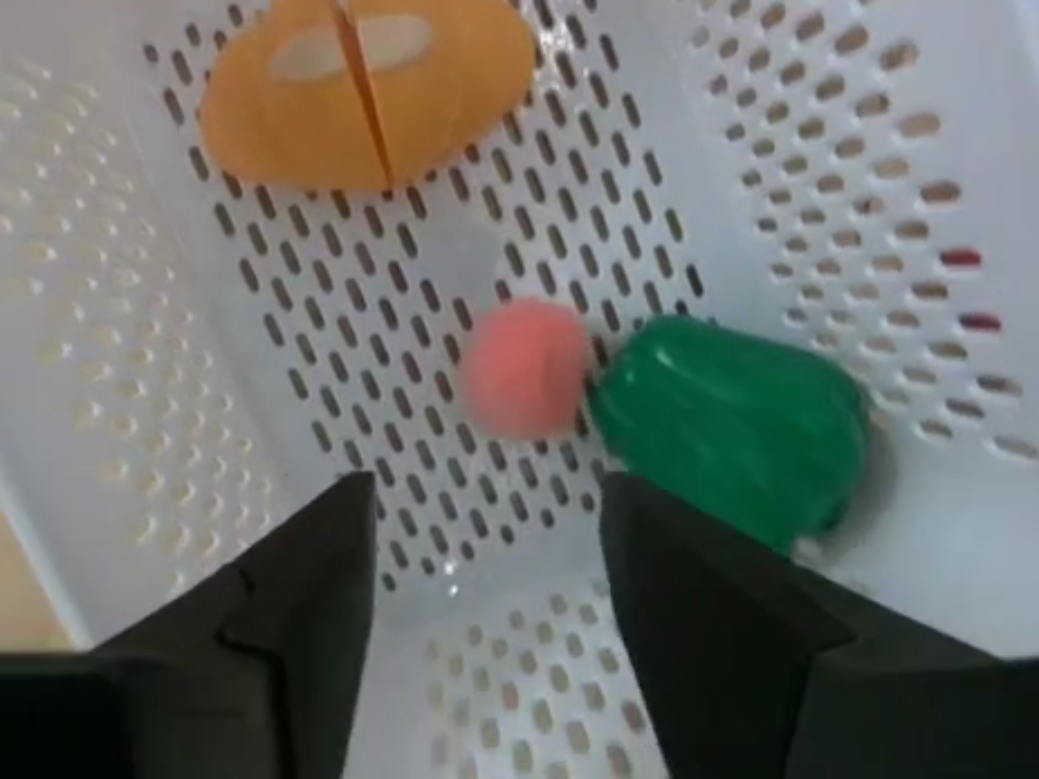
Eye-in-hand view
Input: Measure the width of the small pink ball from the image. No need to be exact.
Output: 1 inch.
